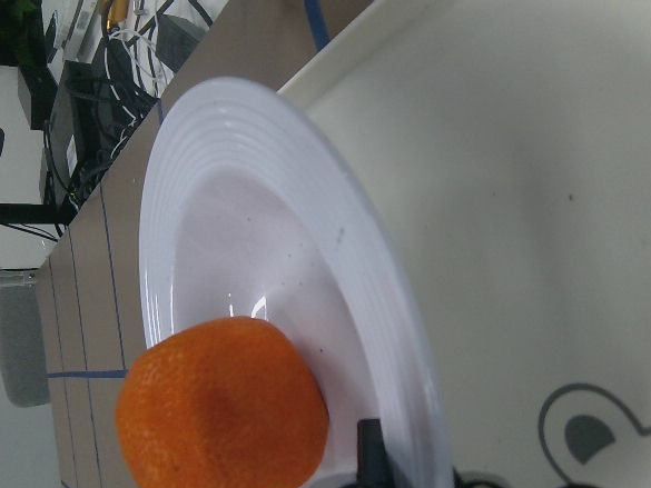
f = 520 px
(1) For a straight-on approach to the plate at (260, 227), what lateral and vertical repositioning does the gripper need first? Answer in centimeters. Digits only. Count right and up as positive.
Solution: (-4.9, 6.8)
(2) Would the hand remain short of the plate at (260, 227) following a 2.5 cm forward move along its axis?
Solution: yes
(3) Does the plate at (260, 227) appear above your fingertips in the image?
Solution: yes
